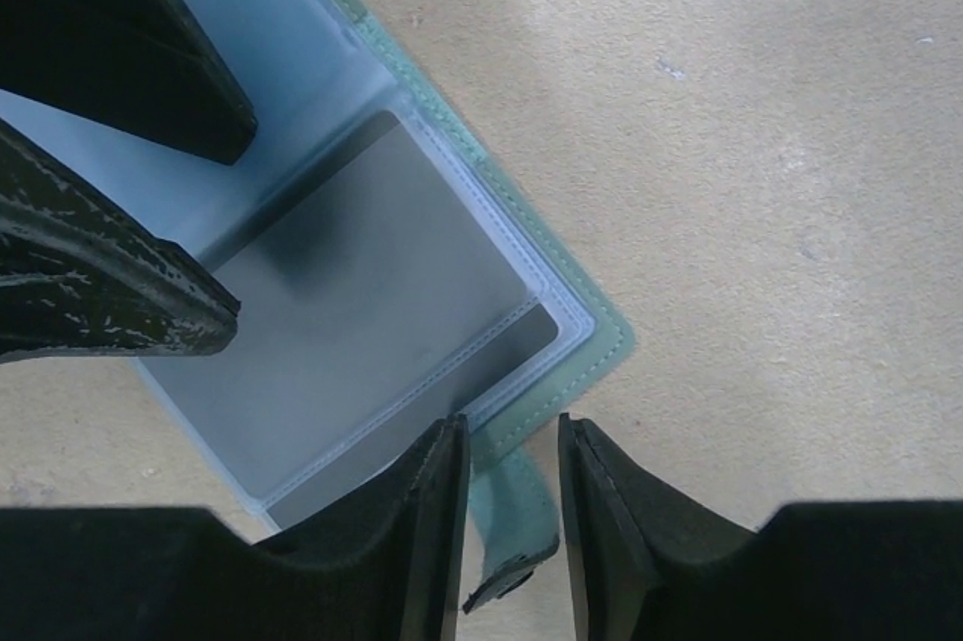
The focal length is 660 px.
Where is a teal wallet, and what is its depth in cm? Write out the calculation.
Location: (424, 315)
Opposite edges: (155, 391), (469, 133)
Size in pixels = √((469 - 155)² + (391 - 133)²) = 406 px
Actual size ≈ 9.9 cm
Depth = focal length · actual size / size in pixels = 660 · 9.9 / 406 = 16.1 cm
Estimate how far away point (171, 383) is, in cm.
15.9
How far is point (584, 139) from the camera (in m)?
0.158
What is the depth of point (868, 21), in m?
0.152
